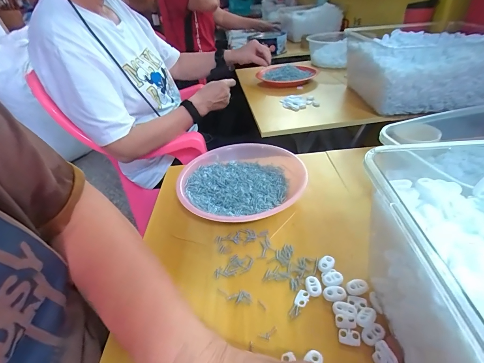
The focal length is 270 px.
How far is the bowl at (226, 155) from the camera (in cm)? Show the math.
Edges: (176, 182), (308, 182)
Actual size ~ 20.8 cm
Apparent size = 308 - 176 = 132 px
Distance = focal length * actual size / apparent size = 270 * 20.8 / 132 = 42.5 cm
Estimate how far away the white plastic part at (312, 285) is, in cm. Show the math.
Edges: (313, 276), (313, 297)
Actual size ~ 2.2 cm
Apparent size = 297 - 276 = 21 px
Distance = focal length * actual size / apparent size = 270 * 2.2 / 21 = 28.3 cm
